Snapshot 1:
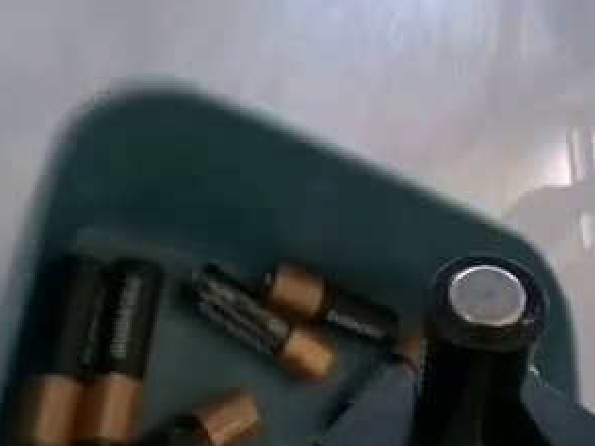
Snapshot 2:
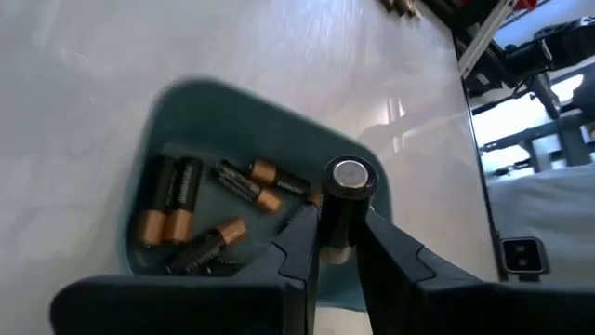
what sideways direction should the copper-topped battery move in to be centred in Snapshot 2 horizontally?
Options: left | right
right
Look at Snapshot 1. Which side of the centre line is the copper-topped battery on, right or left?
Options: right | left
left
